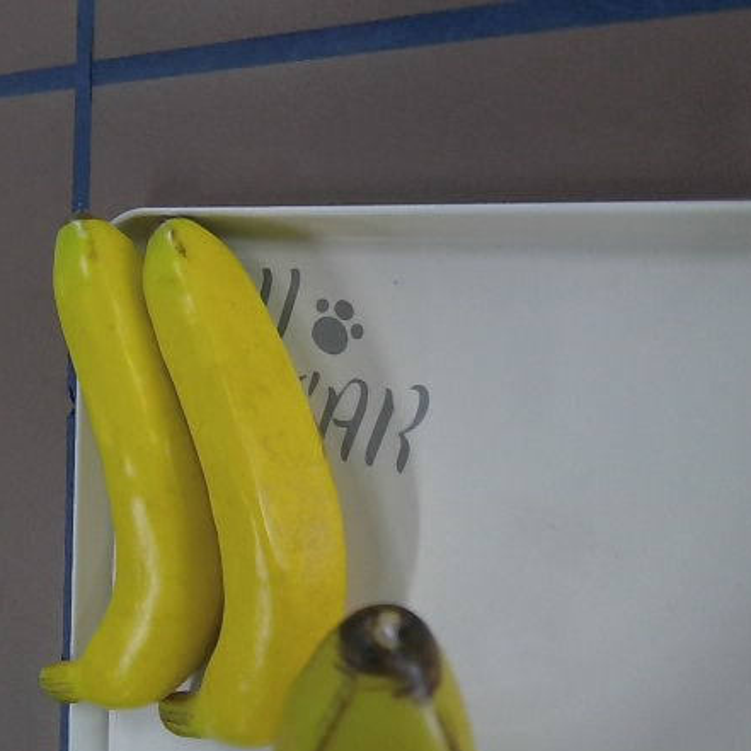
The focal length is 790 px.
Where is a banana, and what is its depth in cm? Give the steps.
Pixel: (278, 515)
Edges: (238, 262), (256, 745)
Size in the image = sqrt((256 - 238)^2 + (745 - 262)^2) = 483 px
True size: about 16.6 cm
Distance from the camera = focal length * true size / size in the image = 790 * 16.6 / 483 = 27.2 cm
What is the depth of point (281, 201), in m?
0.28
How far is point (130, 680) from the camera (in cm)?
29.1
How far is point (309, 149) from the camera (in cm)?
27.2
